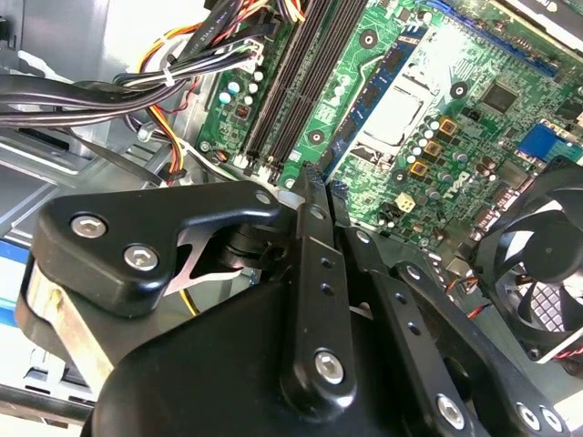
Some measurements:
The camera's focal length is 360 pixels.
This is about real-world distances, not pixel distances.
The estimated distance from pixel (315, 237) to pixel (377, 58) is 0.180 m.
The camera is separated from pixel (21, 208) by 0.160 m.
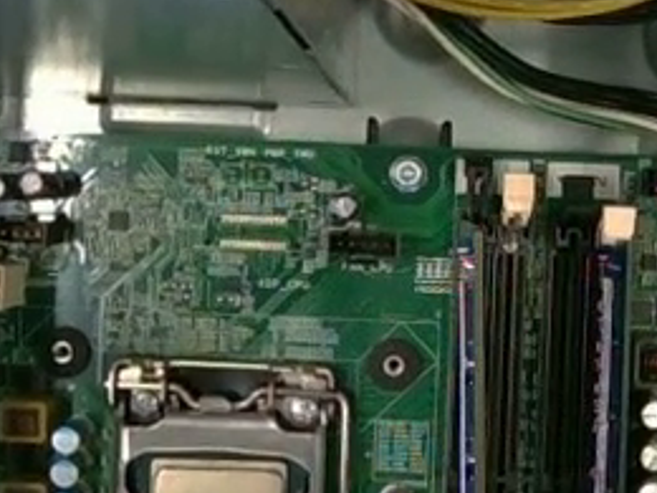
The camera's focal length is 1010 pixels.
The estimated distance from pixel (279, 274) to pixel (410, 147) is 0.041 m.
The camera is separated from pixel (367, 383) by 0.228 m.
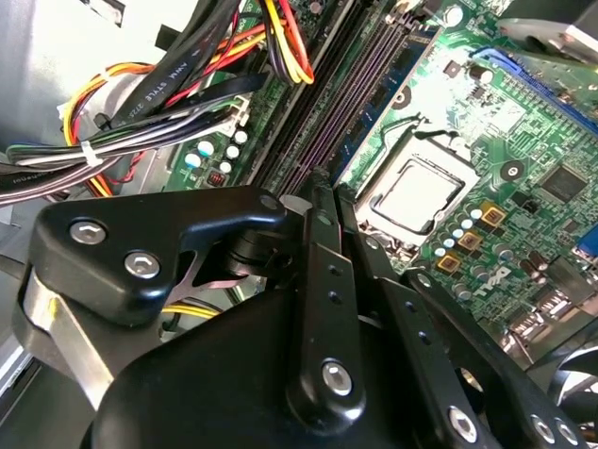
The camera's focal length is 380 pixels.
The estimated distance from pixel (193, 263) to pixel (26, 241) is 0.176 m.
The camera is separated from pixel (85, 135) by 0.201 m.
